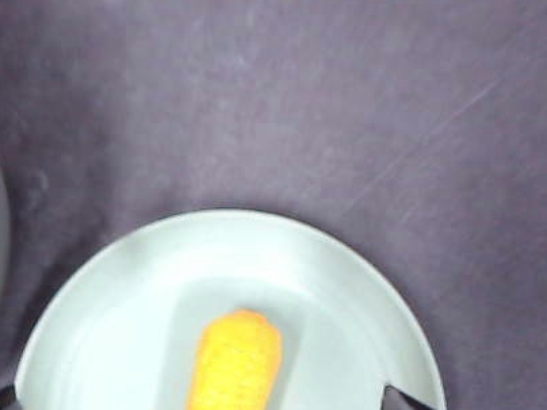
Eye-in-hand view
Pick left or right: which side of the plate at pixel (98, 368) is the hand on in the photo?
A) left
B) right
B
Is a 350 mm forward movement of the gripper going to overshoot the plate at pixel (98, 368) with the fingertips?
A) Yes
B) No
A
